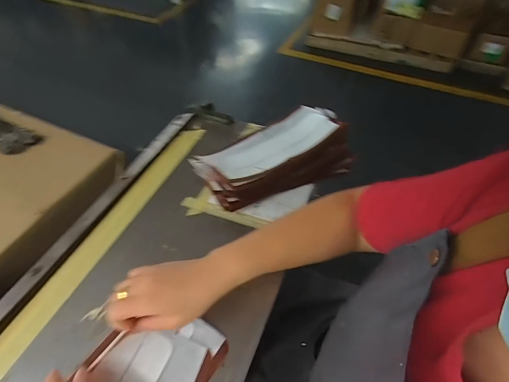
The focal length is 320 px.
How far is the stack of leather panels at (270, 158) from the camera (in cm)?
52.7
